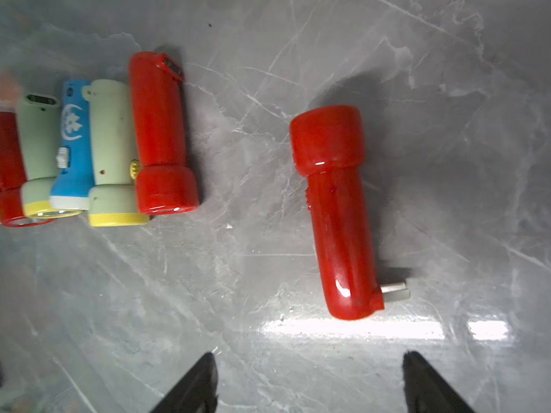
The plug — left of the gripper or not? True or false?
Answer:
false
So how far away from us is the plug in this picture? Reply in plain English.
Answer:
Maybe 17.6 cm.
End effector frame, image vertical: up or down toward the red flashlight? Reply in plain English.
Answer:
Up, in the image.
Project the fingertip-to-red flashlight vector onto the approach axis: how long is it? Reply in plain English.
Answer:
Approximately 7.6 cm.
